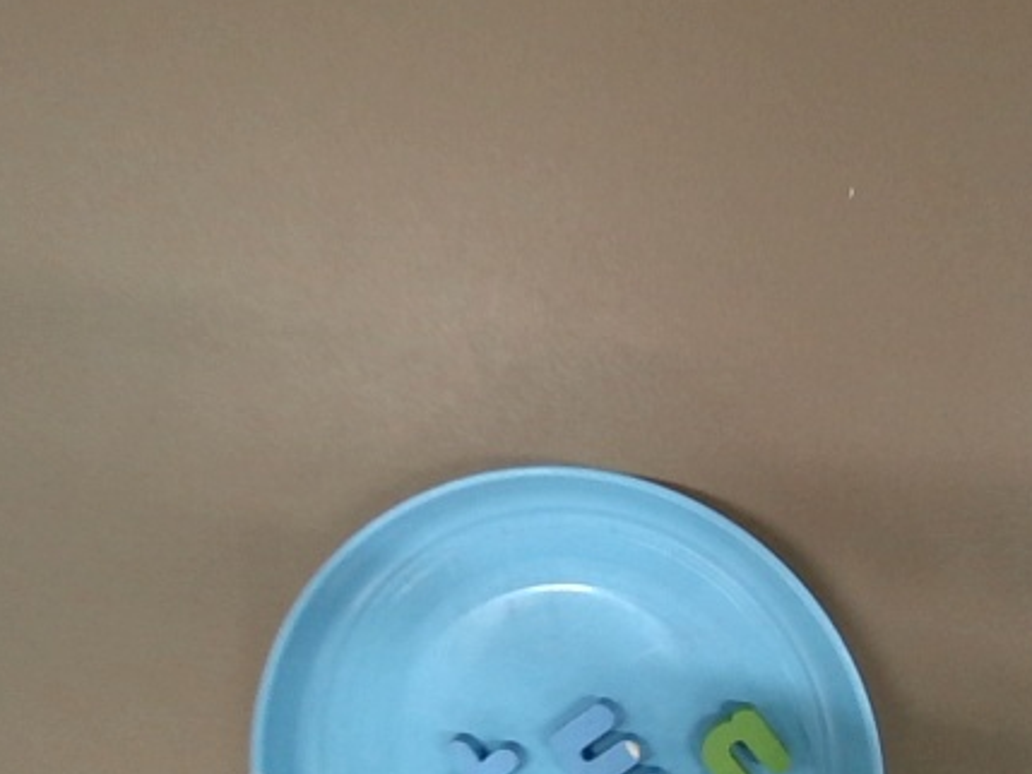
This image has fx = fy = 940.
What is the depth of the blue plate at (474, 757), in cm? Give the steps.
Actual span ≈ 19.6 cm
Edge pixels: (253, 757), (879, 757)
Span in pixels = 879 - 253 = 626 px
Distance from the camera = focal length × actual span / span in pixels = 940 × 19.6 / 626 = 29.4 cm
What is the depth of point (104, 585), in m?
0.335
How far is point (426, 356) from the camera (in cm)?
31.3
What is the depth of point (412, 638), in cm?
31.1
